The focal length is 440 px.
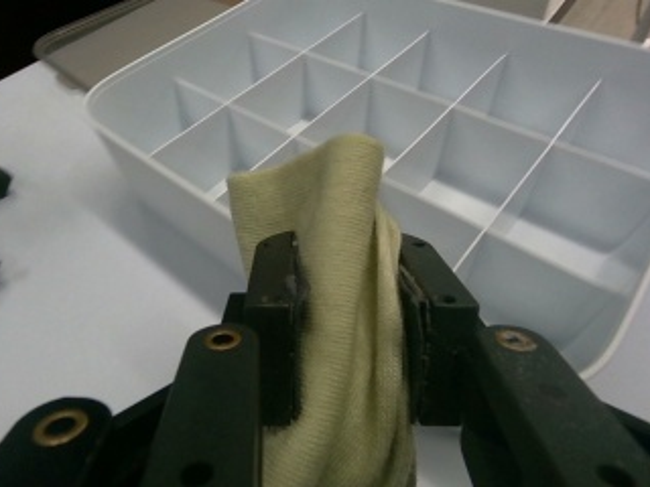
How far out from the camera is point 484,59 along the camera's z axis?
1.059ft

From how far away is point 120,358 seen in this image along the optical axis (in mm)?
245

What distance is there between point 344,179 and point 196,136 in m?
0.22

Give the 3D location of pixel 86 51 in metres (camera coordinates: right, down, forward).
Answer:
(-0.260, -0.209, 0.464)

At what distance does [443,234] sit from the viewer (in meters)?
0.24

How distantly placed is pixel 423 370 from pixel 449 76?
0.32 metres

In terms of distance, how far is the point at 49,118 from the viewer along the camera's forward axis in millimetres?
393

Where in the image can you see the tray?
(167, 161)

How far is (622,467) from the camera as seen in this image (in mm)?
50

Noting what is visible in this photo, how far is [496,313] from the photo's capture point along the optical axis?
24.5 centimetres

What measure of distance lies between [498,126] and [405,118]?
0.07 metres

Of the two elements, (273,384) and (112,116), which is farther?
(112,116)

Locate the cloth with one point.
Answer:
(319, 203)

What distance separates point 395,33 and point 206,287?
249mm

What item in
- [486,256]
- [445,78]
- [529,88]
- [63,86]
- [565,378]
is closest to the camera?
[565,378]

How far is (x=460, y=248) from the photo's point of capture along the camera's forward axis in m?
0.23

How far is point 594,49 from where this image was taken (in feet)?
0.91

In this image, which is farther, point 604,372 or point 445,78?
point 445,78

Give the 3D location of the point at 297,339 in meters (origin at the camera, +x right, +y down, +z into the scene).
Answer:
(-0.005, 0.017, 0.079)
